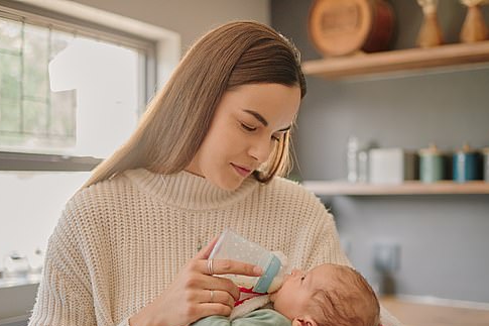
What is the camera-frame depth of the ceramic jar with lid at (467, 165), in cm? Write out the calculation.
Edge pixels: (467, 144), (467, 181)
Real size across the line of sight ≈ 17.4 cm
Apparent size = 181 - 144 = 37 px
Focal length ≈ 640 px
Distance from the camera = focal length · real size / apparent size = 640 · 17.4 / 37 = 301.0 cm
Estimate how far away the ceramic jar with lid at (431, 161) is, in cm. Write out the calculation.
Edge pixels: (431, 144), (432, 182)
Real size across the line of sight ≈ 18.1 cm
Apparent size = √((432 - 431)² + (182 - 144)²) = 38 px
Distance from the camera = focal length · real size / apparent size = 640 · 18.1 / 38 = 304.8 cm
